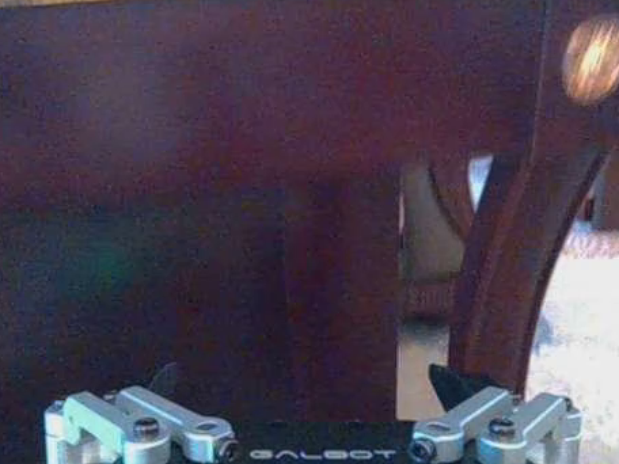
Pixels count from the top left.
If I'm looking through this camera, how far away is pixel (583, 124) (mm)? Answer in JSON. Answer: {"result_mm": 362}
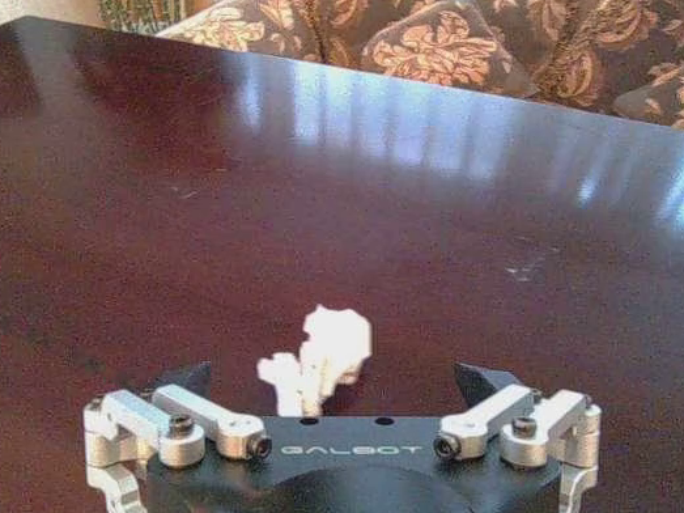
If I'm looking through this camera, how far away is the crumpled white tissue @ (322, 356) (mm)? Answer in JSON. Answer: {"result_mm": 229}
